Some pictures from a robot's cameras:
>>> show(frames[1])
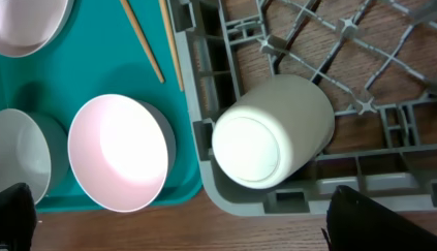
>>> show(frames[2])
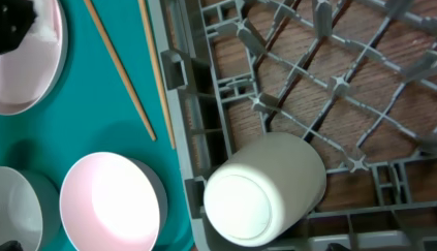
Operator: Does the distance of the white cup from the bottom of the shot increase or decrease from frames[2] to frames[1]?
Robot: increase
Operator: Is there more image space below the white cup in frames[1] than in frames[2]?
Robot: yes
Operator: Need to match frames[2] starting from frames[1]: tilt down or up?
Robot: up
